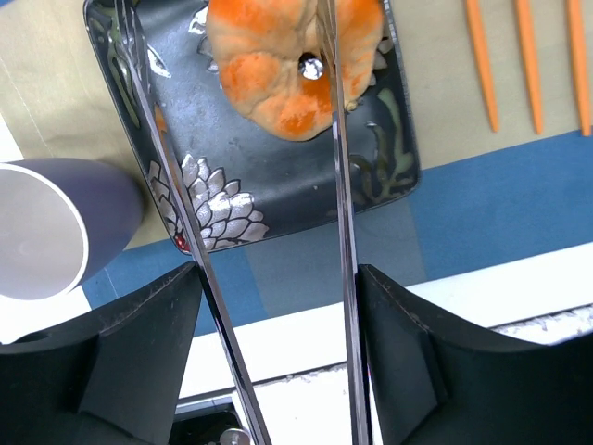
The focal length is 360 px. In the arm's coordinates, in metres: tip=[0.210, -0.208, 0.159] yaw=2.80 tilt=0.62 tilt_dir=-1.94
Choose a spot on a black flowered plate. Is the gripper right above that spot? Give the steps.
Black flowered plate: at (279, 185)
Going straight down, the gripper lands at: (283, 206)
Error right in the picture ≈ -0.003 m
Error up in the picture ≈ 0.015 m
Picture right, in the arm's axes = (cos(yaw), sin(yaw)) = (cos(2.80), sin(2.80)) = (-0.942, 0.335)
Picture up, in the arm's axes = (-sin(yaw), cos(yaw)) = (-0.335, -0.942)
Move = error right × picture right + error up × picture up = -0.003 × (-0.942, 0.335) + 0.015 × (-0.335, -0.942) = (-0.002, -0.015) m
Target = tip + move = (0.210, -0.208) + (-0.002, -0.015) = (0.208, -0.223) m
Distance to move = √((-0.002)² + (-0.015)²) = 0.015 m
Lined up (within 0.02 m)? 0.015 < 0.02, so yes
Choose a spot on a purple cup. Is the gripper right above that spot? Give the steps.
Purple cup: at (56, 223)
Going straight down, the gripper lands at: (283, 206)
Error right in the picture ≈ -0.167 m
Error up in the picture ≈ -0.010 m
Picture right, in the arm's axes = (cos(yaw), sin(yaw)) = (cos(2.80), sin(2.80)) = (-0.942, 0.335)
Picture up, in the arm's axes = (-sin(yaw), cos(yaw)) = (-0.335, -0.942)
Move = error right × picture right + error up × picture up = -0.167 × (-0.942, 0.335) + (-0.010) × (-0.335, -0.942) = (0.161, -0.047) m
Target = tip + move = (0.210, -0.208) + (0.161, -0.047) = (0.371, -0.255) m
Distance to move = √(0.161² + (-0.047)²) = 0.168 m
Lined up (within 0.02 m)? 0.168 ≥ 0.02, so no
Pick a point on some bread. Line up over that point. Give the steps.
Bread: at (296, 65)
Going straight down, the gripper lands at: (283, 206)
Error right in the picture ≈ 0.009 m
Error up in the picture ≈ 0.095 m
Picture right, in the arm's axes = (cos(yaw), sin(yaw)) = (cos(2.80), sin(2.80)) = (-0.942, 0.335)
Picture up, in the arm's axes = (-sin(yaw), cos(yaw)) = (-0.335, -0.942)
Move = error right × picture right + error up × picture up = 0.009 × (-0.942, 0.335) + 0.095 × (-0.335, -0.942) = (-0.040, -0.086) m
Target = tip + move = (0.210, -0.208) + (-0.040, -0.086) = (0.170, -0.294) m
Distance to move = √((-0.040)² + (-0.086)²) = 0.095 m
Lined up before the move (within 0.02 m)? 0.095 ≥ 0.02, so no
